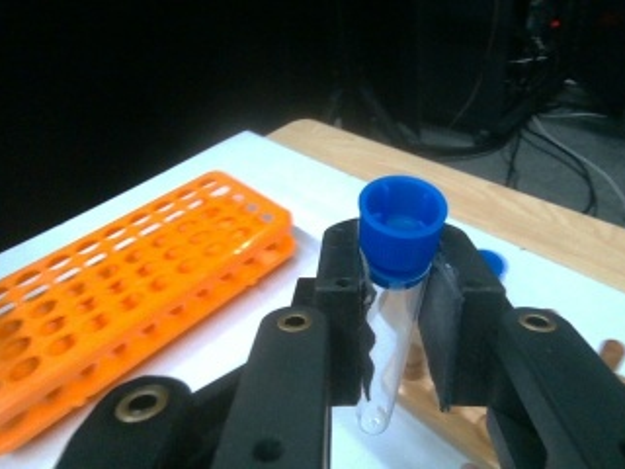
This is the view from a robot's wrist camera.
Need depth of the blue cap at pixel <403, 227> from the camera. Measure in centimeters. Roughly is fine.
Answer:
7 cm
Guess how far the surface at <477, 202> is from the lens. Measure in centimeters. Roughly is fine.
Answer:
42 cm
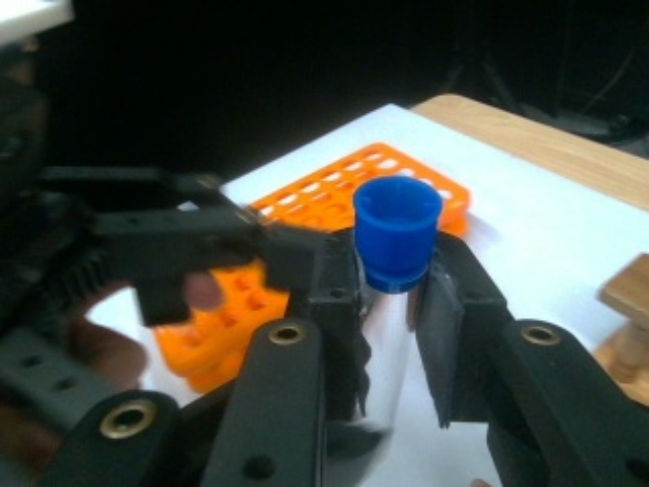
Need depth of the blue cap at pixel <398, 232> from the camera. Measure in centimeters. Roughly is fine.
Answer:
7 cm
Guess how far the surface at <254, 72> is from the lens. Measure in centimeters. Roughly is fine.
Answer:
105 cm
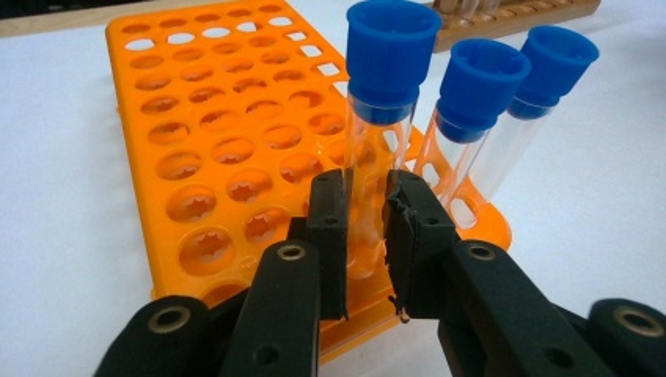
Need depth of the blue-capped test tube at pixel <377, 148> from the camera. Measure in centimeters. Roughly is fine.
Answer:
7 cm
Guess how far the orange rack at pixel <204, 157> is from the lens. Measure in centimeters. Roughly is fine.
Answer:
14 cm
